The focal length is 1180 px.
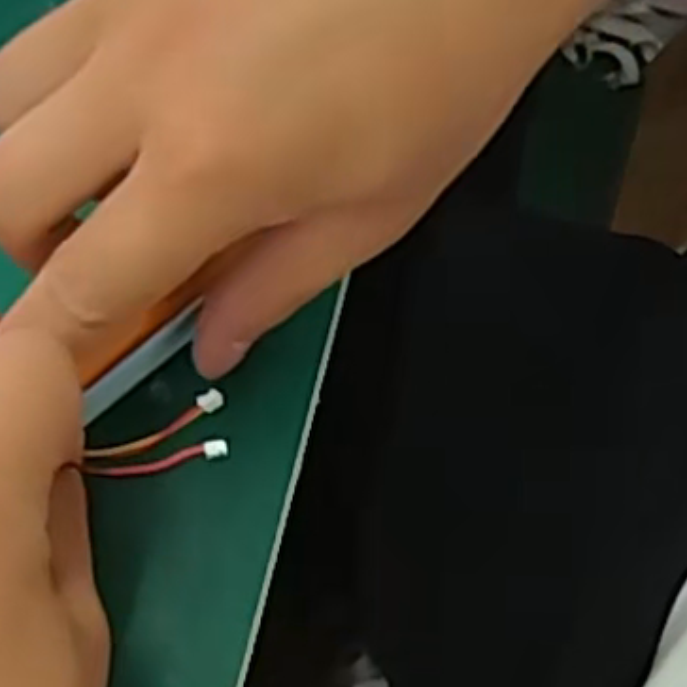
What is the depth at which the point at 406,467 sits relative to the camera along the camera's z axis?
553 millimetres

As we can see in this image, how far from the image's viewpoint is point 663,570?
21.20 inches

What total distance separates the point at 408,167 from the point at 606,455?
301mm

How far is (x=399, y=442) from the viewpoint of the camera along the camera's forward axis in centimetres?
55.0

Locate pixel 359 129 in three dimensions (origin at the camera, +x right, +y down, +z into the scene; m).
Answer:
(0.003, -0.044, 0.253)

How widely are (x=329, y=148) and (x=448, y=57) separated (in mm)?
31

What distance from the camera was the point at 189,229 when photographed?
0.842 ft

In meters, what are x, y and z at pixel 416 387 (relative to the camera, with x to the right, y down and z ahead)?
(0.033, 0.021, 0.544)

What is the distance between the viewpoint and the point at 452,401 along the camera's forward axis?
54.3cm

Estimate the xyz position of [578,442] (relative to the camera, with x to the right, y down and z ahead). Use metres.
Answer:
(0.104, 0.045, 0.537)

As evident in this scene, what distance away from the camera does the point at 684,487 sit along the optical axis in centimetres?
53.2

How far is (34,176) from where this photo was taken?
0.862 feet

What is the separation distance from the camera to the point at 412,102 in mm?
256

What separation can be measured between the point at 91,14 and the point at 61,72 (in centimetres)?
1.4

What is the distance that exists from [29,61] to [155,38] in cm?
3.7

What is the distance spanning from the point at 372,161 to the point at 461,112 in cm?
2.2

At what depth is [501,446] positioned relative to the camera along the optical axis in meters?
0.544
